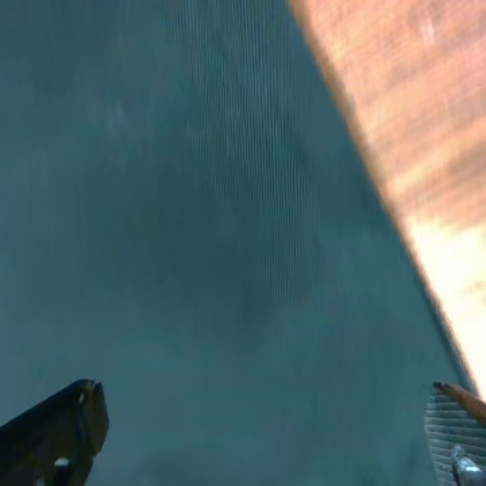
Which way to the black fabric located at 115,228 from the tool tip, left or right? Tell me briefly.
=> Relative to the end effector, the black fabric located at 115,228 falls on the left.
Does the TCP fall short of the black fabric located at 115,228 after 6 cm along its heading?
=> Yes.
